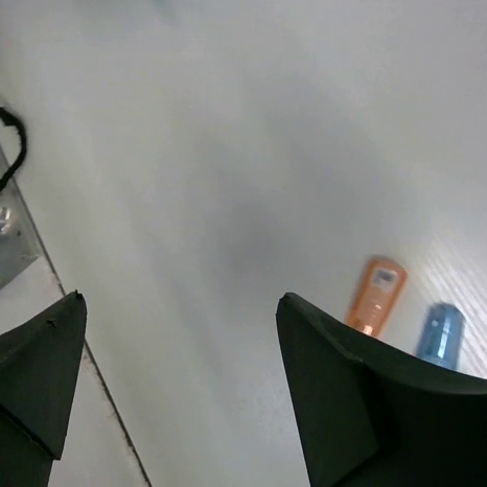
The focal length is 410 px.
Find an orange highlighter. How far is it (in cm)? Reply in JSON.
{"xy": [385, 277], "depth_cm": 30.3}
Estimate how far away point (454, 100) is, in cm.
29.4
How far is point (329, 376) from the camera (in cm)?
9.7
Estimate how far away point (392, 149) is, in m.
0.31
